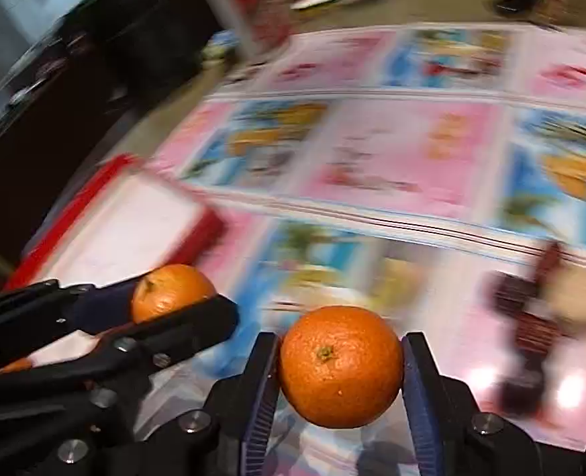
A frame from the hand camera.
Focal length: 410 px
please estimate depth for the patterned counter located at column 578, row 176
In mm, please.
Answer: 220 mm
quick q: the spot at pixel column 218, row 246 farther from cam than the spot at pixel column 315, row 82? Answer yes or no.
Answer: no
Measure the spot at pixel column 218, row 246 to the patterned counter located at column 578, row 176, straight line. In mm, please.
Answer: 266 mm
